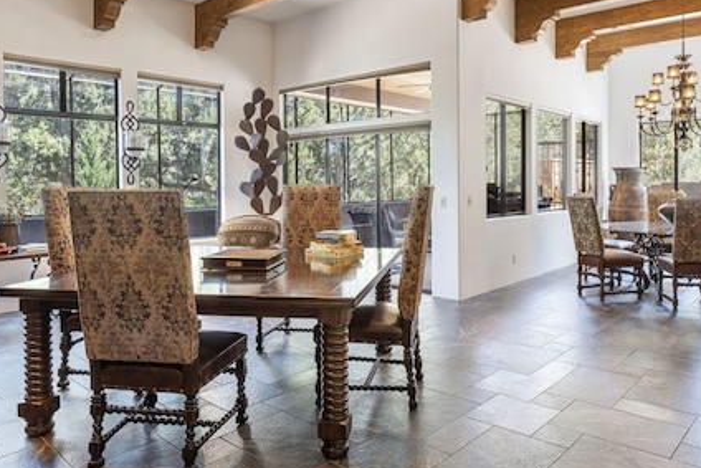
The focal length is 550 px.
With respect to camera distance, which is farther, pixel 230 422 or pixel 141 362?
pixel 230 422

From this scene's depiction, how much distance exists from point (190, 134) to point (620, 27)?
569cm

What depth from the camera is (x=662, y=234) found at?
5531 millimetres

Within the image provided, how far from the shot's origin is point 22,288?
272 cm

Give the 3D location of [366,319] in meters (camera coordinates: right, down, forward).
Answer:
(0.09, 0.46, 3.07)

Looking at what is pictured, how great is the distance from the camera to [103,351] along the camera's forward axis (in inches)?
95.8

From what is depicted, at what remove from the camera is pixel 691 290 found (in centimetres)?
612

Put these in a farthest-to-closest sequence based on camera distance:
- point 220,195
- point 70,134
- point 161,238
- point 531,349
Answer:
point 220,195 → point 70,134 → point 531,349 → point 161,238

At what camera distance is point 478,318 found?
16.5 feet

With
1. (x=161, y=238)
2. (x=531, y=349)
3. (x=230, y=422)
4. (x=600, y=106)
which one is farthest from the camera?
(x=600, y=106)

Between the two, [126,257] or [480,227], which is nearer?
[126,257]

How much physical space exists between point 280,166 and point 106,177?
6.67 feet

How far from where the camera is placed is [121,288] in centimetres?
233

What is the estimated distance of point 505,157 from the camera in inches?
260

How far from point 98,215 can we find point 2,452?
1.30 metres

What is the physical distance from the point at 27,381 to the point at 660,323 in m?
4.67

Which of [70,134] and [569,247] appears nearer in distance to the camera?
[70,134]

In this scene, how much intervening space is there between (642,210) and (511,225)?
1.94m

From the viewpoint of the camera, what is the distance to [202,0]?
6.55 metres

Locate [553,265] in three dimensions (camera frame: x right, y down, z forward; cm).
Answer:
(283, 43, 753)

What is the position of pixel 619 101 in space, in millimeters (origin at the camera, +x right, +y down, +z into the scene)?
(4481, -2206, 8749)

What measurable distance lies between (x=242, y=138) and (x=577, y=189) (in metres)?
4.96

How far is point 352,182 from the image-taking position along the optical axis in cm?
690
